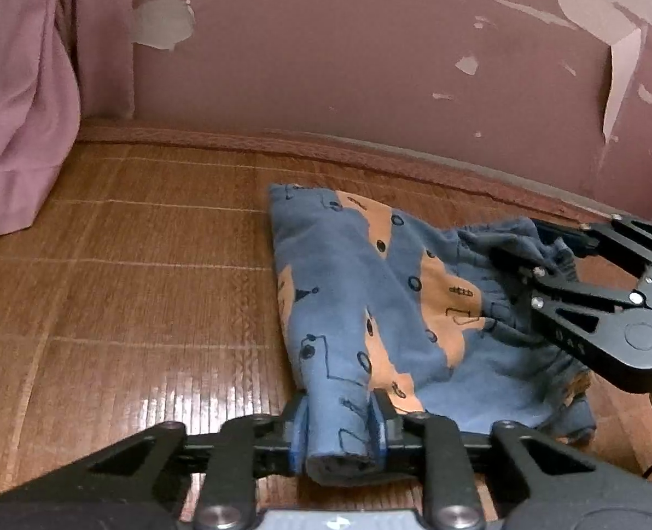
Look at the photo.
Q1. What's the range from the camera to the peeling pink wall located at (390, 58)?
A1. 42.5 centimeters

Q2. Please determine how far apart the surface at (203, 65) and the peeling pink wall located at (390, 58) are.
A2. 20.9 centimeters

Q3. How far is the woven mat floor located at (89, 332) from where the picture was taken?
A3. 19.2 centimeters

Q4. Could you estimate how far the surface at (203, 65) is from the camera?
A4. 38.8 centimeters

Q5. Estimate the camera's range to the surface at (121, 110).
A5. 36.5 centimeters

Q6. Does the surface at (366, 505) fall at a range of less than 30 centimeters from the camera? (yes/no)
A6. yes

